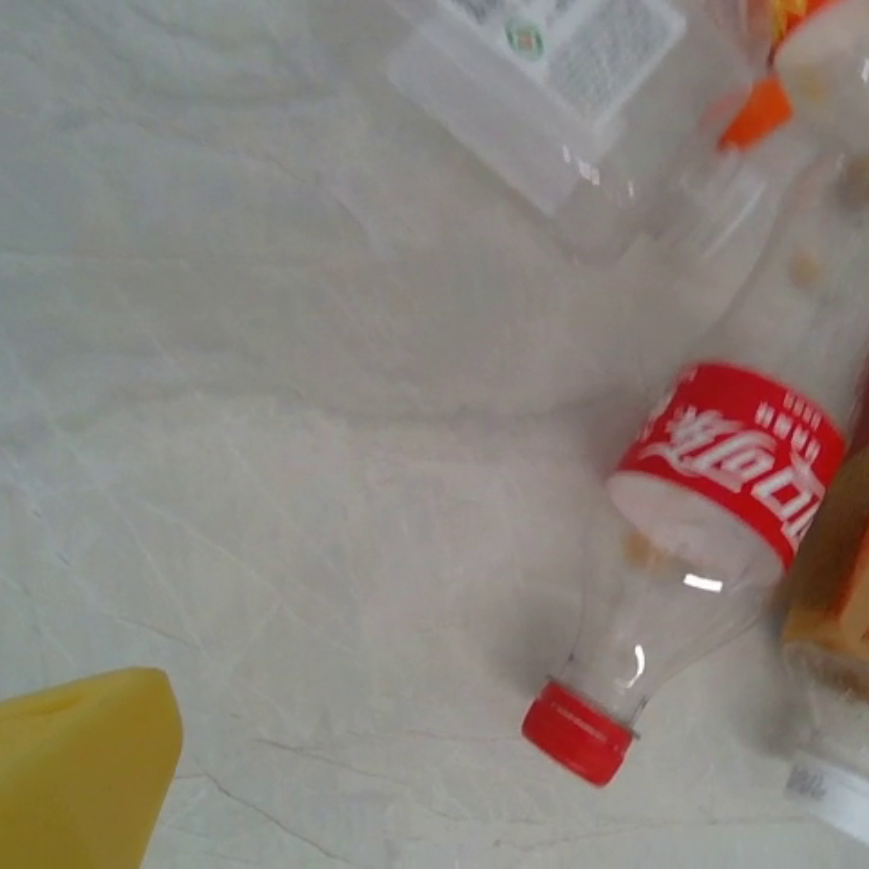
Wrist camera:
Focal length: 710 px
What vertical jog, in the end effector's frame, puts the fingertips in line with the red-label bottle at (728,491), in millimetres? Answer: down 30 mm
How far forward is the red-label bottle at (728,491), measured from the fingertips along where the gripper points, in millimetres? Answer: ~106 mm
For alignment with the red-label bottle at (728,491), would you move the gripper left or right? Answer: right
